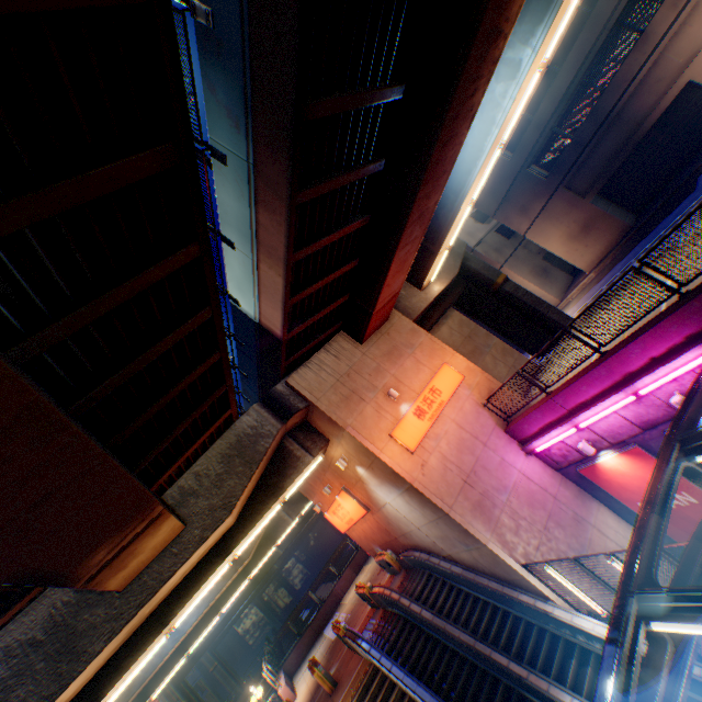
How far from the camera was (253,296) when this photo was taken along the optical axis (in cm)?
1133

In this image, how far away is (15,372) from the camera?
3.55 metres

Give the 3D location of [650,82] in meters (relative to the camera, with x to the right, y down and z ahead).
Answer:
(17.35, -15.51, 20.30)

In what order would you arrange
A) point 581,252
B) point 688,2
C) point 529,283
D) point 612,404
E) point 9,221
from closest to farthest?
point 9,221 → point 612,404 → point 688,2 → point 581,252 → point 529,283

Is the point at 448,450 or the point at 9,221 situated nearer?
the point at 9,221

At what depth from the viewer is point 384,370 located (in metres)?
14.8

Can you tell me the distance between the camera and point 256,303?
1156cm

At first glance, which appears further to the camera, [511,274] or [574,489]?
[511,274]

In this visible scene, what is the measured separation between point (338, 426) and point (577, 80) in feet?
85.3

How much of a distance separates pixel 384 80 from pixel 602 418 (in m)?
11.3

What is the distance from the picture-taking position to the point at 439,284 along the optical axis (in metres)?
19.2

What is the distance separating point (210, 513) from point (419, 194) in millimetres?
11368

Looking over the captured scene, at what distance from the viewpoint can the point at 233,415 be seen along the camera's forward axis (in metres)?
12.5

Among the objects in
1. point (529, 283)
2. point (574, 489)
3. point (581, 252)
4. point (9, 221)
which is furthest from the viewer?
point (529, 283)

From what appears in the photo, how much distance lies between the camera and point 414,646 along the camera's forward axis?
13.0m

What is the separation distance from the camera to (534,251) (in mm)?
34562

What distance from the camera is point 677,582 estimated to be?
4.61m

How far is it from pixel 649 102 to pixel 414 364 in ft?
72.4

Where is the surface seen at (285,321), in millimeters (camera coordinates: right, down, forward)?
(-2102, -936, 11305)

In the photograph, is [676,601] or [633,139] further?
[633,139]

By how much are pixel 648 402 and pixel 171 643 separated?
25.2 m

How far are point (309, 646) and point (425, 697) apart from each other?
59.1 ft

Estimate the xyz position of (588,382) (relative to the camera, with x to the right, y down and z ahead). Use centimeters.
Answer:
(718, 95, 1062)
